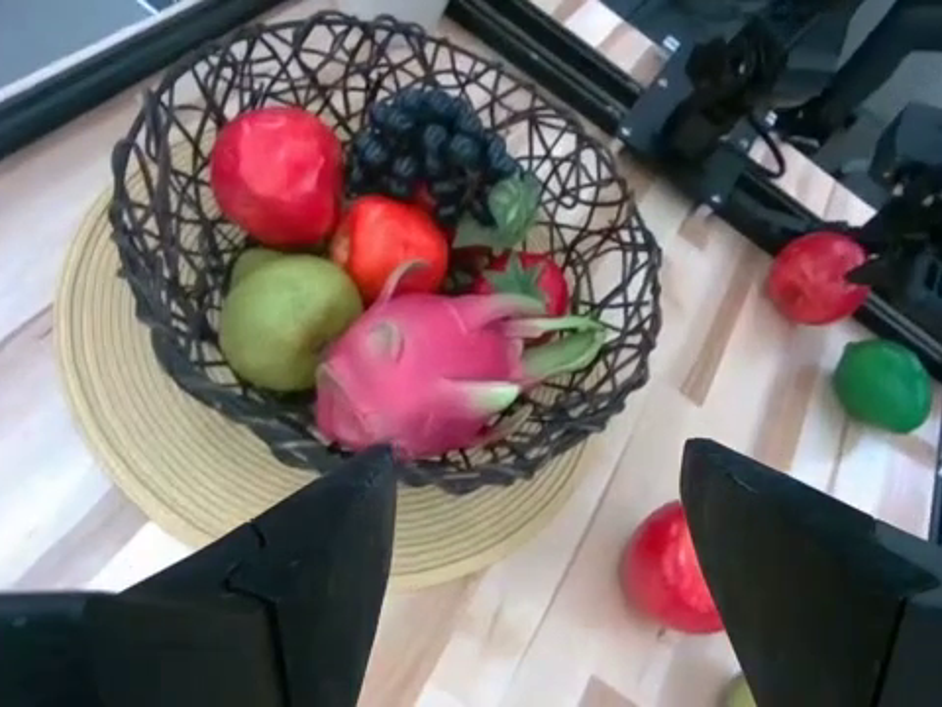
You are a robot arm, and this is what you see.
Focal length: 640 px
Which of the red apple @ (275, 158) and the basket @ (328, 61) is closer to the fingertips?
Answer:
red apple
If I'm looking through this camera, how far away is the green pear @ (293, 305), in cm?
Answer:
33.7
Along the approach vector, what's the offset from the TCP to the dragon fruit, in cm?
Answer:
19.6
